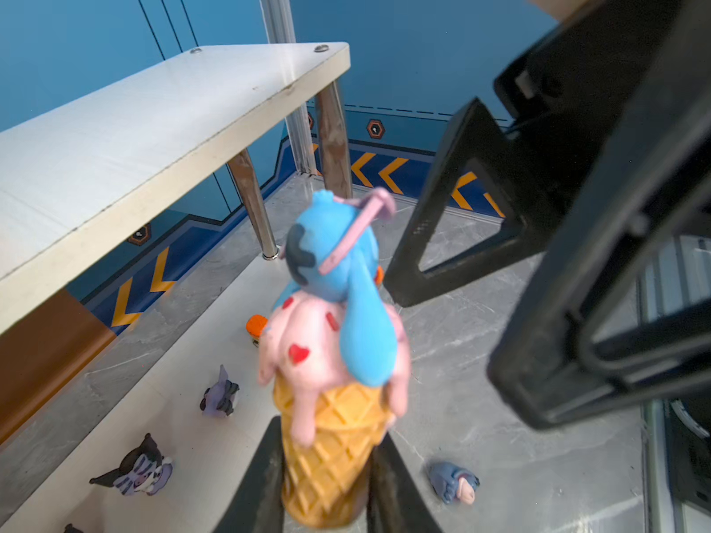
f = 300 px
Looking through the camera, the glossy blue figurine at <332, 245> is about 65 mm away.
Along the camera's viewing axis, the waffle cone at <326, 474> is 65 mm out.
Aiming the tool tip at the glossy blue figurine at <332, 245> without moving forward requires 1 mm to the right and 62 mm up.
